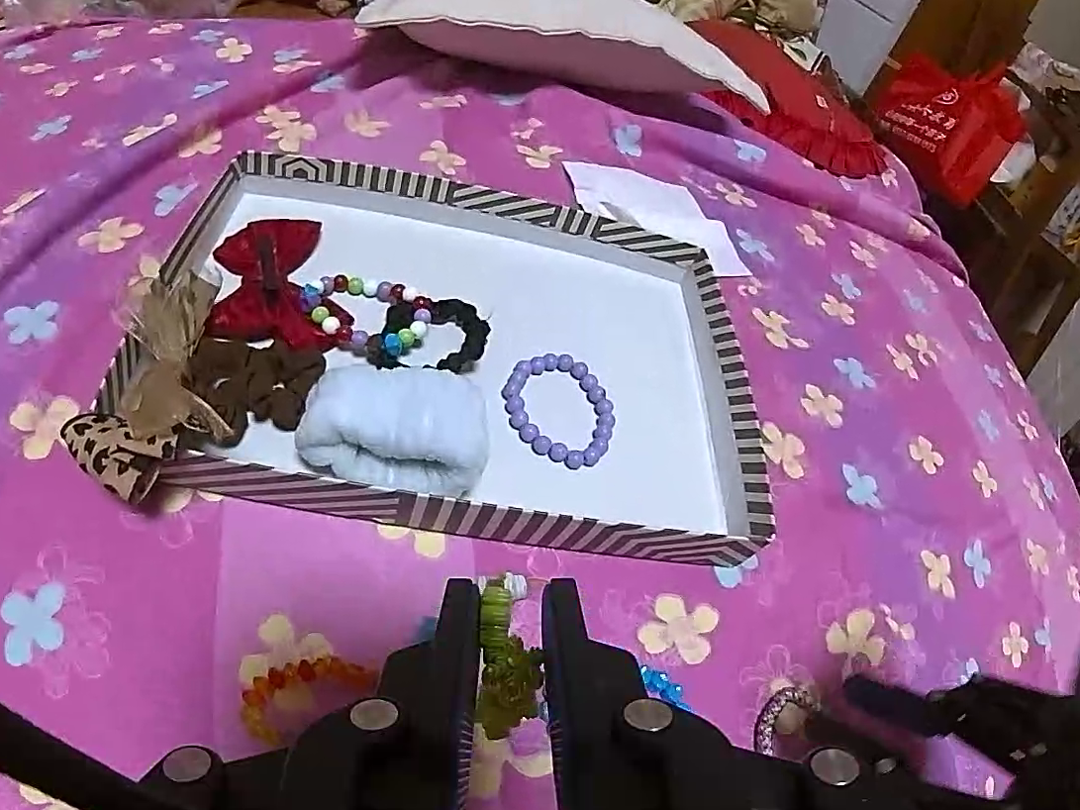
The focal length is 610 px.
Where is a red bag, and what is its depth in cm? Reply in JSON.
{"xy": [950, 127], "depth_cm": 89.7}
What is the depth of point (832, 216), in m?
0.610
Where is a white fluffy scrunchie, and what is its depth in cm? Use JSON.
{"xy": [412, 431], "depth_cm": 25.3}
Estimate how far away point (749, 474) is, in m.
0.312
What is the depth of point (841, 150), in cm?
67.0
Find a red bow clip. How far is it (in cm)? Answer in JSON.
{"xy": [263, 310], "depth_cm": 29.8}
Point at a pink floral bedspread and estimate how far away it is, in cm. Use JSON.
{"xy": [901, 543], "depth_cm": 35.6}
